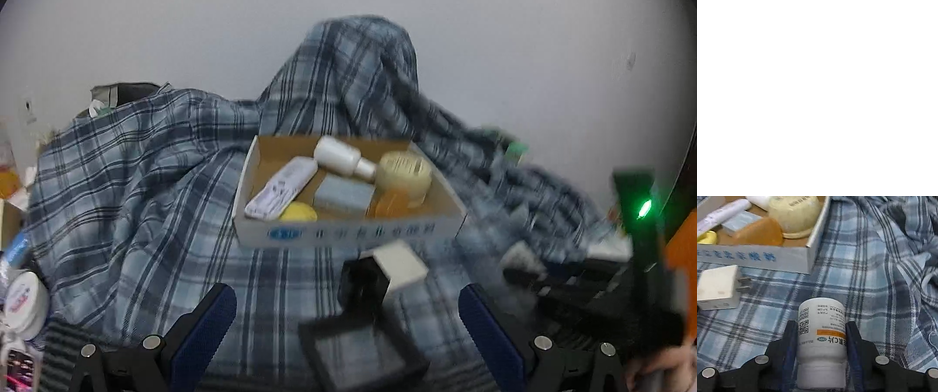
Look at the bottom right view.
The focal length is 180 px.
closer one? the cream round tub located at (795,210) / the long white case located at (716,220)
Answer:
The cream round tub
Which lies at the greater depth: the amber block located at (758,235) or the point at (700,316)?
Answer:
The amber block located at (758,235)
Is the point at (834,231) nearer the camera than the point at (772,356) is?
Answer:
No
how far is the amber block located at (758,235) from the cream round tub located at (795,210) in real life
Answer:
54 millimeters
Depth estimate for the point at (837,270), please.
Answer:
205 millimeters
